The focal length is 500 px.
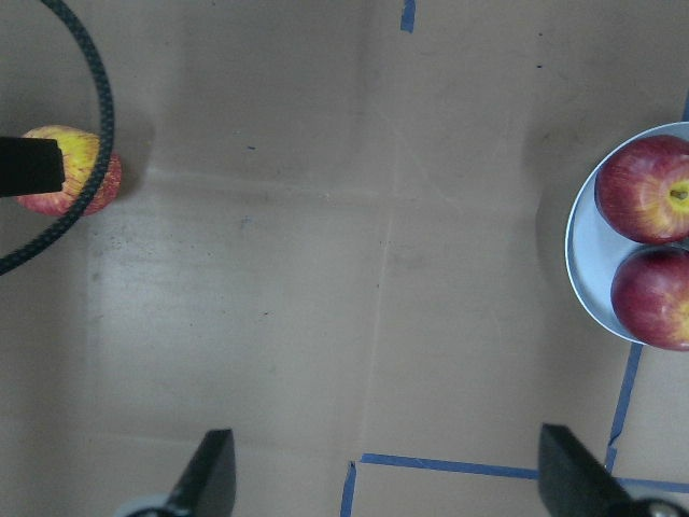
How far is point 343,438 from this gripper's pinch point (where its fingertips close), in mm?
321

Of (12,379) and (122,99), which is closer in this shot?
(122,99)

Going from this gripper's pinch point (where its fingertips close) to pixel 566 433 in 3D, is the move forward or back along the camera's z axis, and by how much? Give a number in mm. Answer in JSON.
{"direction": "back", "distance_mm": 22}

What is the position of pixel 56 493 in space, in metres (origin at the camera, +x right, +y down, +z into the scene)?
(-0.282, 0.228, 0.472)

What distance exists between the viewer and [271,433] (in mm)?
460

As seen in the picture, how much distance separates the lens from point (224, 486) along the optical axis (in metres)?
0.13

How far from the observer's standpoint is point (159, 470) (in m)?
0.47

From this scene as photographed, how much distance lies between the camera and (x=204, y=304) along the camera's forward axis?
0.43 meters

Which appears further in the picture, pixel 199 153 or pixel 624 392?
pixel 624 392

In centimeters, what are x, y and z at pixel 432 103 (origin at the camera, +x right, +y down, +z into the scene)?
(6.6, -12.2, 40.2)

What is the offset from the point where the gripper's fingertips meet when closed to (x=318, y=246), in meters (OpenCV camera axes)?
(-0.039, -0.068, 0.266)

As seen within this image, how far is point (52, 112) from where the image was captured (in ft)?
1.32

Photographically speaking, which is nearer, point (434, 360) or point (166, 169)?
point (166, 169)

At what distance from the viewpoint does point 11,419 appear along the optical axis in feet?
1.50

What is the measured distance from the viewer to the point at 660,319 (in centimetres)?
37.0

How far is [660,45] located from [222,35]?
348mm

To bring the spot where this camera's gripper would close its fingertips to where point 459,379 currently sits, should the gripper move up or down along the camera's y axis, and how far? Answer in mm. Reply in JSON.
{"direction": "down", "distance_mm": 52}

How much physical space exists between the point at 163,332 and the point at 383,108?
27.1 centimetres

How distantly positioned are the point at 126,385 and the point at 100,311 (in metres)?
0.07

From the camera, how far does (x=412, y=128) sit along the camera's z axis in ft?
1.33

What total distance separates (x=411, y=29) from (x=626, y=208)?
21.1 centimetres

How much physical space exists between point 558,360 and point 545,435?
33.3 cm

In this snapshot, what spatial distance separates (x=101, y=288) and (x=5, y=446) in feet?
0.61

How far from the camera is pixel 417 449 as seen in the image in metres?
0.46

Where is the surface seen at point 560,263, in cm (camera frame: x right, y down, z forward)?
(18.0, 0.7, 42.8)
